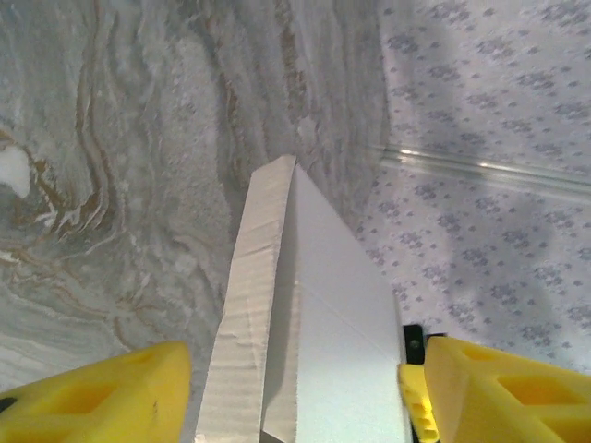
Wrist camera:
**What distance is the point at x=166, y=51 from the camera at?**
20.2 cm.

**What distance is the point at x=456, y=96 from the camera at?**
61.8 cm.

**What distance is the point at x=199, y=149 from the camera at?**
24.7 cm.

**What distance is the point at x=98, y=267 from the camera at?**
19.7 cm.

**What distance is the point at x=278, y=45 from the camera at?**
30.2 cm.

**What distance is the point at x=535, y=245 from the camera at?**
69.9 cm.

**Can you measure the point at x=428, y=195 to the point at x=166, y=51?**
Straight line: 70.1 cm.

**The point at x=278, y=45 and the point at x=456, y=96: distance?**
Close to 43.2 cm.

